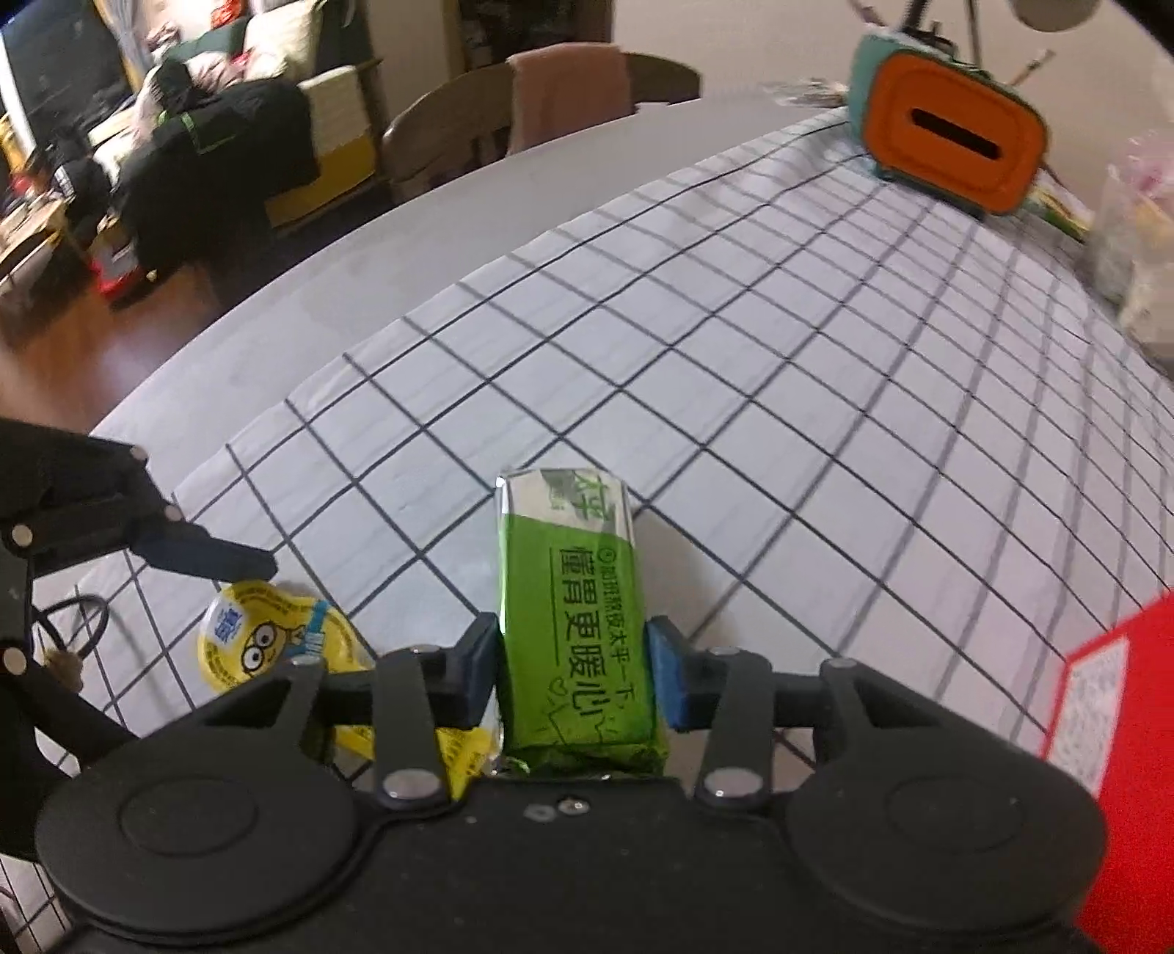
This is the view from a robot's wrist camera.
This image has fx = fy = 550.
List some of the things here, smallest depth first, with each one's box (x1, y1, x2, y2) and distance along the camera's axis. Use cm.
- yellow snack package: [197, 581, 492, 798]; 16.8 cm
- wooden chair: [382, 53, 701, 200]; 48.5 cm
- pink towel: [508, 43, 634, 153]; 51.4 cm
- clear plastic bag: [760, 78, 847, 109]; 53.4 cm

